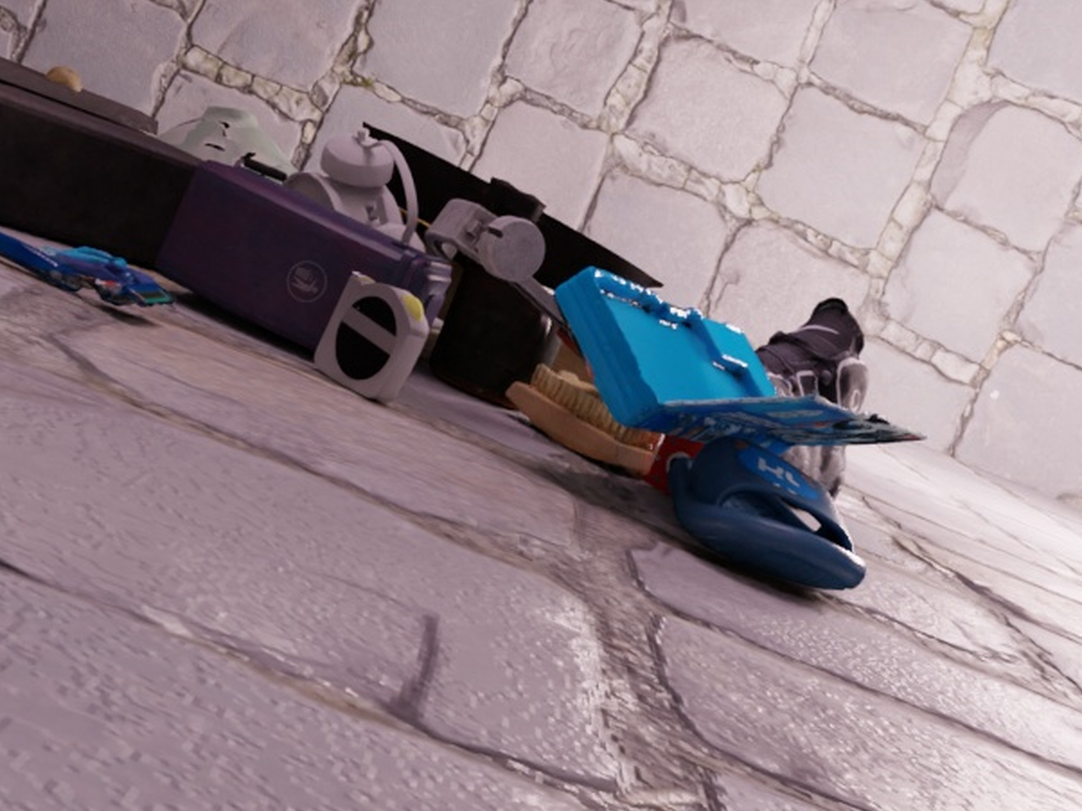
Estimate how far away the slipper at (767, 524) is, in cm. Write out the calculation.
Edges: (667, 485), (865, 565)
Real span across the line of sight ≈ 11.9 cm
Span in the image = √((865 − 667)² + (565 − 485)²) = 214 px
Focal length ≈ 1650 px
Distance from the camera = focal length × real span ÷ span in the image = 1650 × 11.9 ÷ 214 = 91.8 cm
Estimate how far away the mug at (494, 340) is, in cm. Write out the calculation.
Edges: (451, 286), (553, 348)
Real span across the line of sight ≈ 8.3 cm
Span in the image = √((553 − 451)² + (348 − 286)²) = 119 px
Distance from the camera = focal length × real span ÷ span in the image = 1650 × 8.3 ÷ 119 = 115.1 cm
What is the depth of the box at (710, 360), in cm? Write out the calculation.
Edges: (571, 278), (917, 440)
Real span across the line of sight ≈ 22.3 cm
Span in the image = √((917 − 571)² + (440 − 278)²) = 382 px
Distance from the camera = focal length × real span ÷ span in the image = 1650 × 22.3 ÷ 382 = 96.3 cm
